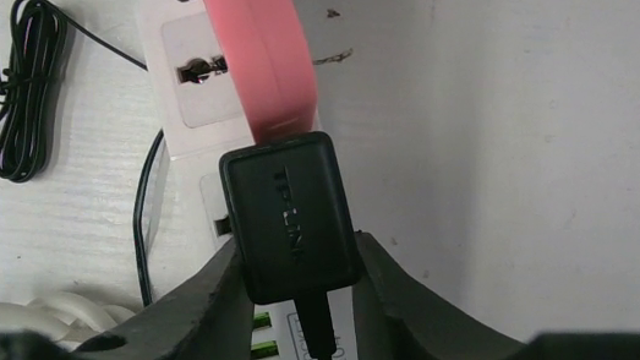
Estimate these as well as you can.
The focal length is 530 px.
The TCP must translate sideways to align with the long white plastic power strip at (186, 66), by 4 cm to the left.
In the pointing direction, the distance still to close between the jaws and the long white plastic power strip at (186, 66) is 5 cm.
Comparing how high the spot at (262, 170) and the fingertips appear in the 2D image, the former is higher.
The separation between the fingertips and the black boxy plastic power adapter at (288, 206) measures 4 cm.
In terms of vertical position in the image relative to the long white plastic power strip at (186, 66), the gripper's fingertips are further down.
